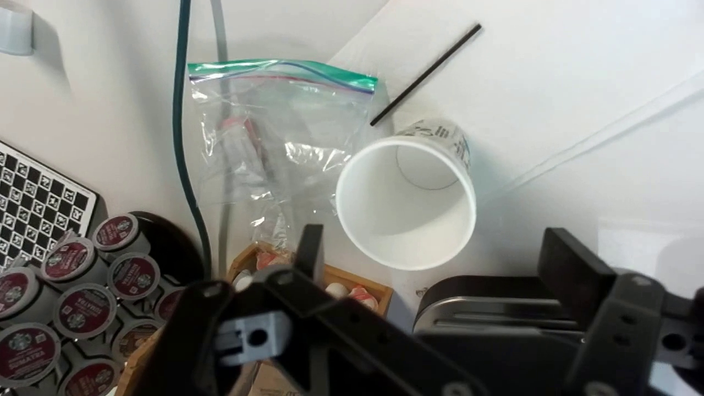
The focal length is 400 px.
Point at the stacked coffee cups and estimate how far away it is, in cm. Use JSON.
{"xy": [406, 203], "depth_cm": 34.8}
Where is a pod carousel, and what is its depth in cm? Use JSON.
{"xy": [85, 313], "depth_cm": 38.6}
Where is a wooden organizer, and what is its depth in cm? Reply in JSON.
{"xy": [352, 278], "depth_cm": 44.1}
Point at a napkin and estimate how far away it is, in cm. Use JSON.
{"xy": [550, 71], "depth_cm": 30.2}
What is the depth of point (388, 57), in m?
0.338
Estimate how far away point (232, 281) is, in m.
0.432
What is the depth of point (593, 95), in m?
0.299
